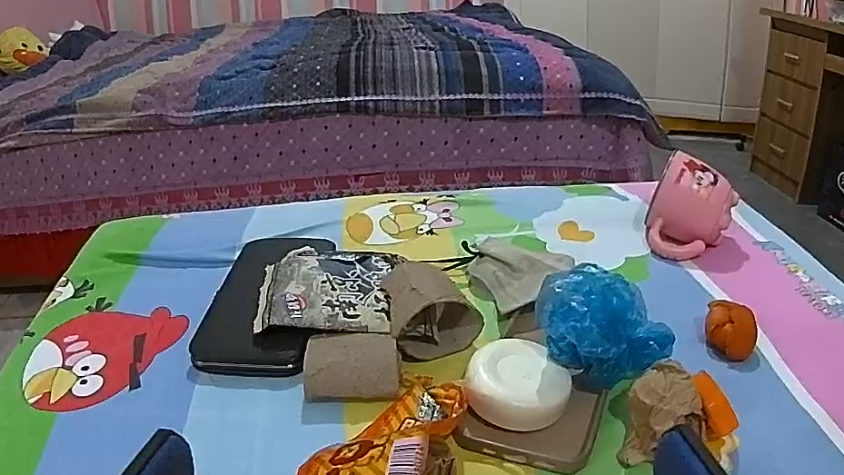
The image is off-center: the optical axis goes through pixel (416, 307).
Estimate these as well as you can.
Give the position of the white soap in the camera frame (x forward, y right, z up), in millimeters.
291, 52, -59
